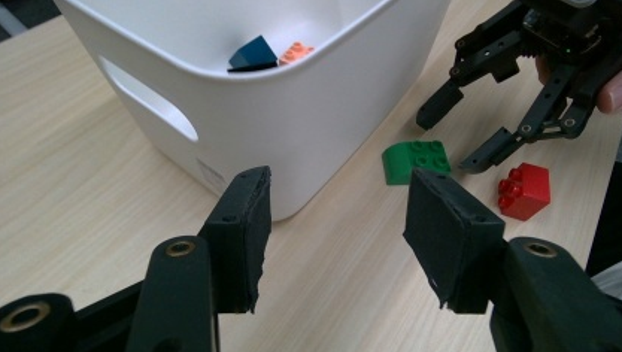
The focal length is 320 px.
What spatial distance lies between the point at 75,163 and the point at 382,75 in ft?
0.863

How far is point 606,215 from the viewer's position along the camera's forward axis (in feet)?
1.072

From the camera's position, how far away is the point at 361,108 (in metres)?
0.220

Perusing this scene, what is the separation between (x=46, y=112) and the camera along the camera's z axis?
0.307 m

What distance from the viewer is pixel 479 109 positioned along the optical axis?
32.0cm

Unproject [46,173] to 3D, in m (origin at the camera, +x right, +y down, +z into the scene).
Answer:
(-0.222, -0.002, 0.269)

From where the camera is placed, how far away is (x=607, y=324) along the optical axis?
1.94 inches

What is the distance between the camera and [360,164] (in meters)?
0.279

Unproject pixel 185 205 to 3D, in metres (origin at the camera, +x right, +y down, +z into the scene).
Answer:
(-0.099, 0.023, 0.255)

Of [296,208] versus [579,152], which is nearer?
[296,208]

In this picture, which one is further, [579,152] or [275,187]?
[579,152]

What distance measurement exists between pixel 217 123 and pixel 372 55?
94mm

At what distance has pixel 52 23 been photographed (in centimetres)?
39.0

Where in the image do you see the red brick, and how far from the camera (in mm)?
(524, 191), 229 mm

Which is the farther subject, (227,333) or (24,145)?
(24,145)

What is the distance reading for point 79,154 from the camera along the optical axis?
280mm

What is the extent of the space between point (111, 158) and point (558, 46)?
0.344m

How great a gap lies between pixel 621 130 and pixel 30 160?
541mm
